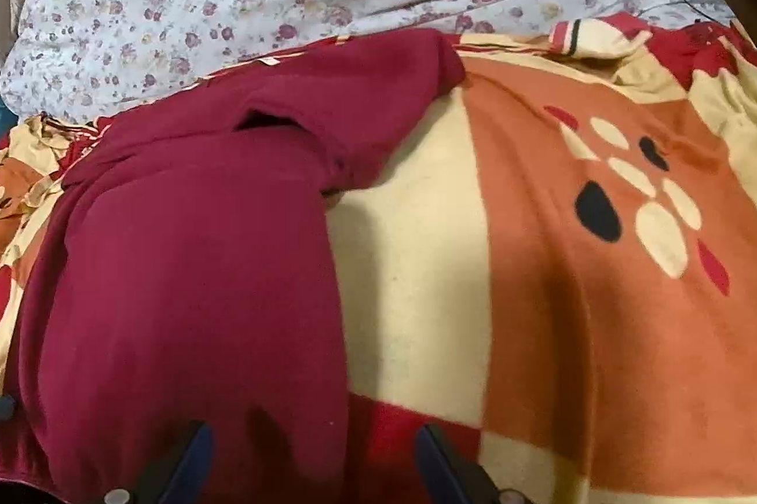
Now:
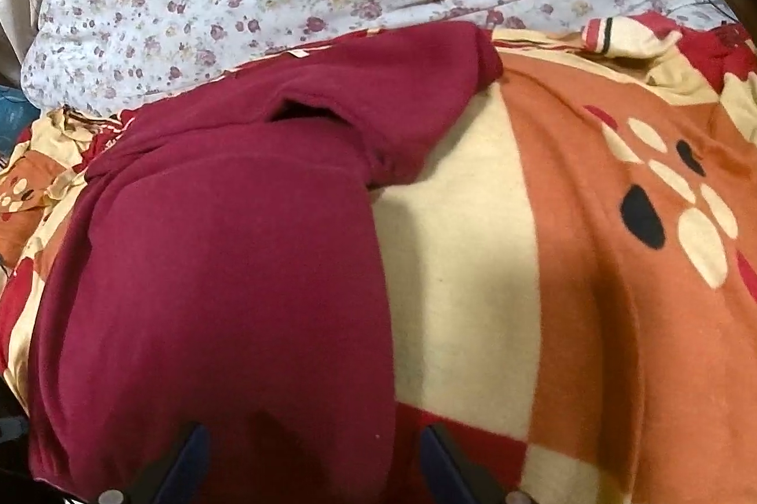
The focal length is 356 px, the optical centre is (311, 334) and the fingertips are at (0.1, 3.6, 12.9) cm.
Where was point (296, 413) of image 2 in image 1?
[258, 406]
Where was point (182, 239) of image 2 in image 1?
[152, 244]
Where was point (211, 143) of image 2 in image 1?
[181, 152]
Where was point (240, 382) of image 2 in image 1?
[205, 378]
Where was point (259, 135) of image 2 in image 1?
[225, 144]
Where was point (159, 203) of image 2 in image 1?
[132, 211]
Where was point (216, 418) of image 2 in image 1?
[185, 413]
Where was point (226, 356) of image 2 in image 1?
[193, 354]
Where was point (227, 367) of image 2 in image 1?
[193, 364]
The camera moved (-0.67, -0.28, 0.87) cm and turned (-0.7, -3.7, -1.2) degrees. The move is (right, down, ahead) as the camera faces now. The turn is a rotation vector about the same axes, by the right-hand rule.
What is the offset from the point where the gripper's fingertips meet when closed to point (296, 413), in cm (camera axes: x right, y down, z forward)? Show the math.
In image 1: (258, 406)
Lens distortion: too large to triangulate
Depth: about 12.9 cm
Right of the camera = (x - centre x) * depth / focal length = (296 - 311) * 12.9 / 356 = -0.5 cm
Down from the camera = (y - centre y) * depth / focal length = (413 - 334) * 12.9 / 356 = 2.9 cm
From the fingertips = (right, down, depth) - fingertips = (-0.5, 2.9, 12.9) - (0.1, 3.6, 12.9) = (-0.6, -0.7, 0.0) cm
Between the fingers? yes
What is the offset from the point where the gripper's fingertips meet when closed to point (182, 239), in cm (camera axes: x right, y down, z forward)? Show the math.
In image 1: (152, 244)
Lens distortion: too large to triangulate
Depth: about 16.0 cm
Right of the camera: about -6.2 cm
Down from the camera: about -4.6 cm
From the fingertips = (right, down, depth) - fingertips = (-6.2, -4.6, 16.0) - (0.1, 3.6, 12.9) = (-6.3, -8.2, 3.1) cm
Between the fingers? no
